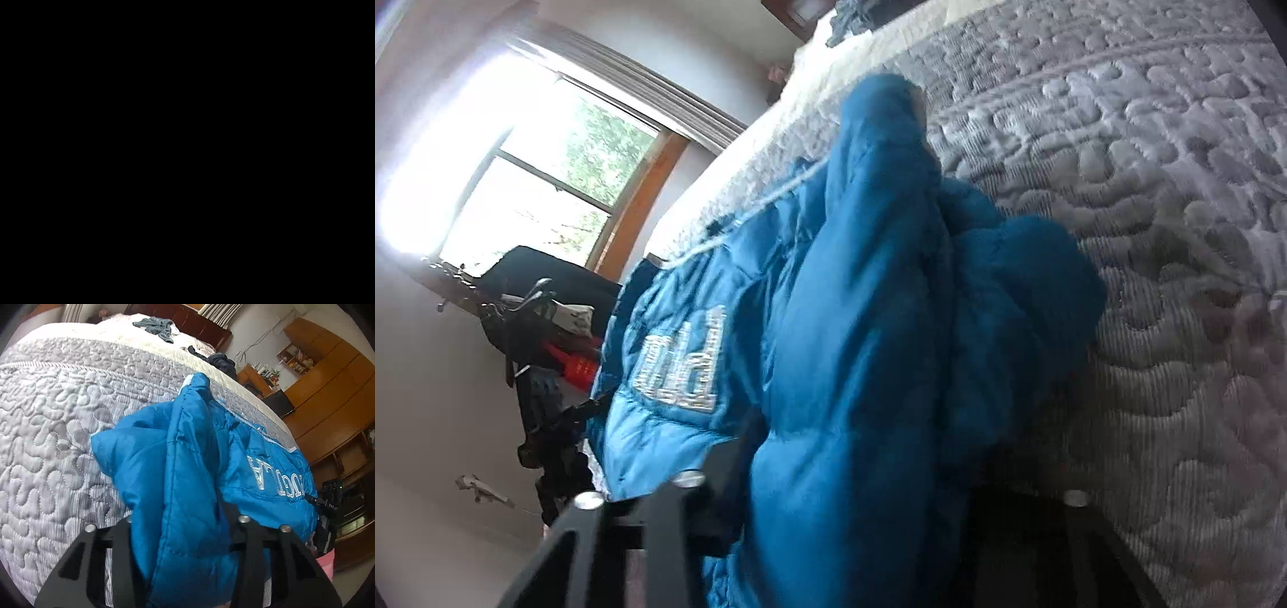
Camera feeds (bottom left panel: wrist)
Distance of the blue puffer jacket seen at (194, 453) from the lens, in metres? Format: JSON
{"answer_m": 0.122}
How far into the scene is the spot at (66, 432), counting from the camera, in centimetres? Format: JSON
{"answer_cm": 12.1}
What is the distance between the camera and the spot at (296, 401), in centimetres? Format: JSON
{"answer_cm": 147.6}
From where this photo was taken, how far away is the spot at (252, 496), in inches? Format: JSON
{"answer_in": 6.2}
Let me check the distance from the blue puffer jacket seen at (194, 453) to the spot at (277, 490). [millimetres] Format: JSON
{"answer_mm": 163}
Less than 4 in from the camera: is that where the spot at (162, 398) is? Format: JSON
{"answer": false}
